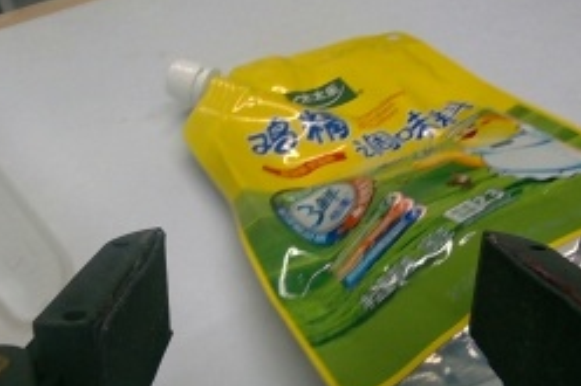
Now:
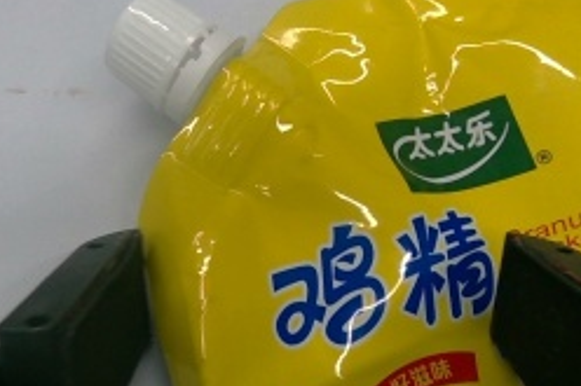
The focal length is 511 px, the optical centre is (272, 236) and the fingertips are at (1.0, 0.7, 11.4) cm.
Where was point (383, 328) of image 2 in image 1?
[299, 146]
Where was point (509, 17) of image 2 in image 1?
[335, 55]
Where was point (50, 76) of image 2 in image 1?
[139, 112]
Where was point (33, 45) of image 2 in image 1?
[127, 105]
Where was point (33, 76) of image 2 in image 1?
[131, 113]
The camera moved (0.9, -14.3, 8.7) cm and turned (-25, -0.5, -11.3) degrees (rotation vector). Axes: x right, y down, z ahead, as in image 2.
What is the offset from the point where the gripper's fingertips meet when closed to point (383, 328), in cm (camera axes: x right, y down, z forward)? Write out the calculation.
Same point in image 1: (299, 146)
Lens distortion: small
Corrected for the turn = (299, 146) rotated by (25, 0.5, 11.3) degrees = (355, -110)
Disparity in y = -110 − 328 = -438 px
Pixels from centre = -110 − 236 = -346 px
Depth = (focal length × move down − pixels from centre × move ahead) / disparity = (511 × (-14.3) − (-346) × 8.7) / (-438) = (-7307.3 − (-3010.2)) / (-438) = -4297.1 / (-438) = 9.8 cm
Right of the camera = (x − centre x) × depth / focal length = (383 − 272) × 9.8 / 511 = 2.1 cm
Down from the camera = (y − centre y) × depth / focal length = (328 − 236) × 9.8 / 511 = 1.8 cm
Offset = (right, down, depth) − fingertips = (2.1, 1.8, 9.8) − (1.0, 0.7, 11.4) = (1.1, 1.1, -1.6) cm
Is that point where the fingertips would close? yes
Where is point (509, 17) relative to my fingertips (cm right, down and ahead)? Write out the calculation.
Same point in image 1: (335, 55)
Lens distortion: small
Corrected for the turn = (335, 55) rotated by (25, 0.5, 11.3) degrees = (432, -240)
Disparity in y = -240 − 17 = -257 px
Pixels from centre = -240 − 236 = -476 px
Depth = (focal length × move down − pixels from centre × move ahead) / disparity = (511 × (-14.3) − (-476) × 8.7) / (-257) = (-7307.3 − (-4141.2)) / (-257) = -3166.1 / (-257) = 12.3 cm
Right of the camera = (x − centre x) × depth / focal length = (509 − 272) × 12.3 / 511 = 5.7 cm
Down from the camera = (y − centre y) × depth / focal length = (17 − 236) × 12.3 / 511 = -5.3 cm
Offset = (right, down, depth) − fingertips = (5.7, -5.3, 12.3) − (1.0, 0.7, 11.4) = (4.7, -6.0, 0.9) cm
Is that point where the fingertips would close? no
